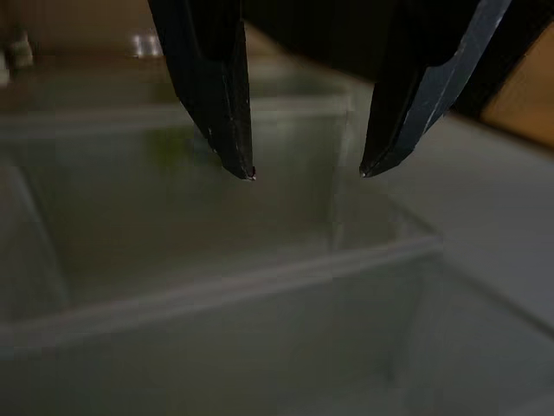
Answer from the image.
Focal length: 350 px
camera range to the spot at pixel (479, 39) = 64 mm
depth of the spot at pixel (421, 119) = 79 mm
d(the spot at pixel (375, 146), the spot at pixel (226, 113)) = 43 mm
